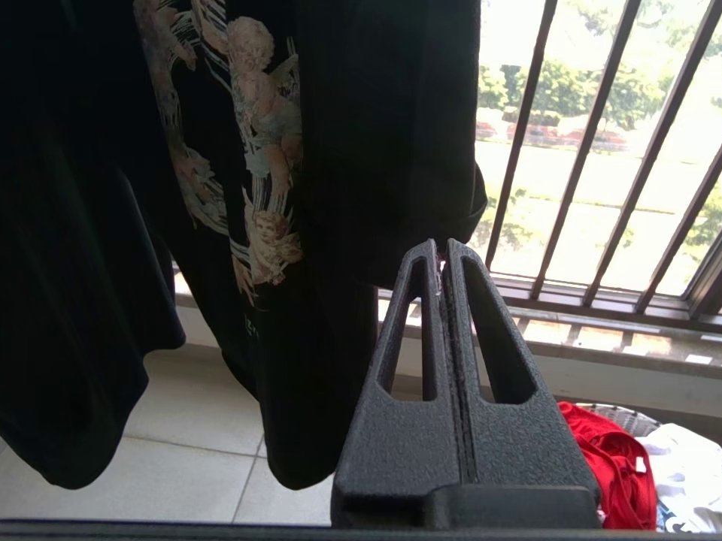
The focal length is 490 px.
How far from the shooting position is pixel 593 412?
908 millimetres

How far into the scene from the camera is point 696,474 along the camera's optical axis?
0.792 meters

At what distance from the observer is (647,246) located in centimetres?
105.4

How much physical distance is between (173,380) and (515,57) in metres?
1.115

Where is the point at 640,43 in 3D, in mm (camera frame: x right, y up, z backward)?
(465, 379, -788)

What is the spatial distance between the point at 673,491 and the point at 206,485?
95.3cm

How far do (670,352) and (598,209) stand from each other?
393 mm

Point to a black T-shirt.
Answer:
[140,188]

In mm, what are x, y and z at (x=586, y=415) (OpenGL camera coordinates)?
(415, -267, -874)

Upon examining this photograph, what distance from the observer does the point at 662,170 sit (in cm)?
92.5

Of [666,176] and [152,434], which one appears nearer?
[666,176]

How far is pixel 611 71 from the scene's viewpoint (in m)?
0.819

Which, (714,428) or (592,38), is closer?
(592,38)

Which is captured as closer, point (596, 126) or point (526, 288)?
point (596, 126)

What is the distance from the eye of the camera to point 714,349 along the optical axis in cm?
109.2

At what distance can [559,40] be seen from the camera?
2.656 ft

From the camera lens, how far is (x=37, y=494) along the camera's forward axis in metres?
1.133

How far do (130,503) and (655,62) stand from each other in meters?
1.363
